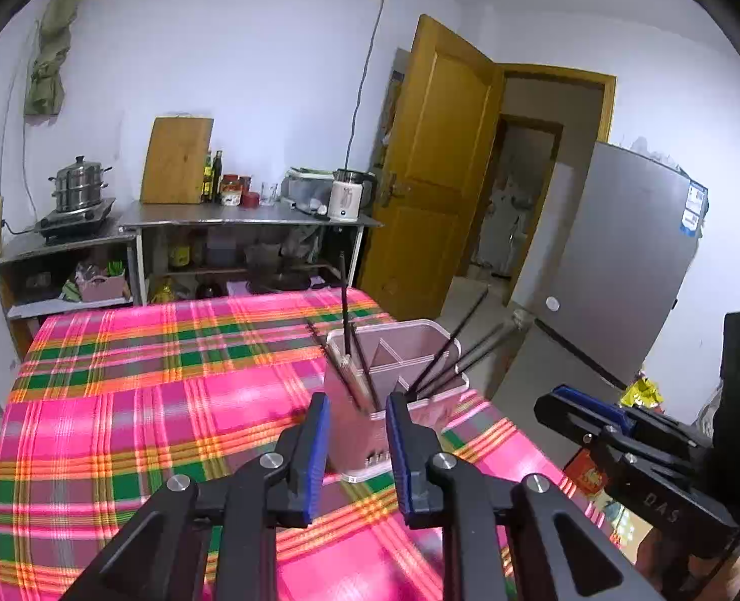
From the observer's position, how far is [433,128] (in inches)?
59.46

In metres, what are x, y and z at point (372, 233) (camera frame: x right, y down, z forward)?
(0.013, -0.361, 1.637)

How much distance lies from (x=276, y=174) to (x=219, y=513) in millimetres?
1731

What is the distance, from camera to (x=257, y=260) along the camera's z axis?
5.123 ft

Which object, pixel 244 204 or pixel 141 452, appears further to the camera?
pixel 244 204

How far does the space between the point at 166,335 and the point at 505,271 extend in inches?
160.66

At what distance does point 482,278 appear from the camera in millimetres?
3656

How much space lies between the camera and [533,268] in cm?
281.0

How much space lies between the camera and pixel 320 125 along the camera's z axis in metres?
1.544

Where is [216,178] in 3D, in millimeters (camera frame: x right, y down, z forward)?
(-763, -624, 1332)

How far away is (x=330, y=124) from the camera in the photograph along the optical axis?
1.567 metres

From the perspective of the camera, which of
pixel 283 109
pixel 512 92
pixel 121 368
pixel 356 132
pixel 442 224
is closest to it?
pixel 121 368

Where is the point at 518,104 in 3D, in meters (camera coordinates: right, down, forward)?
(1.606, -2.141, 2.562)

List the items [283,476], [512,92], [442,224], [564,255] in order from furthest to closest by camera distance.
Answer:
[512,92] → [442,224] → [564,255] → [283,476]

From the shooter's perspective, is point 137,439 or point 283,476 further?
point 137,439

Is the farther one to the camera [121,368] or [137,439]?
[121,368]

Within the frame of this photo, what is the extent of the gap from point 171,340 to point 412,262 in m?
1.620

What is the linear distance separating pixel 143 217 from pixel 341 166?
3.805ft

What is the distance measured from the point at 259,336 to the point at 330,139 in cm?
149.4

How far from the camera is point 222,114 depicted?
1.231 meters

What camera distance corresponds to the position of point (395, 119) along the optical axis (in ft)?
4.523

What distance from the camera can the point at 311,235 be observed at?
5.313ft

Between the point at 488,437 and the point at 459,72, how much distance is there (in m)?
1.864
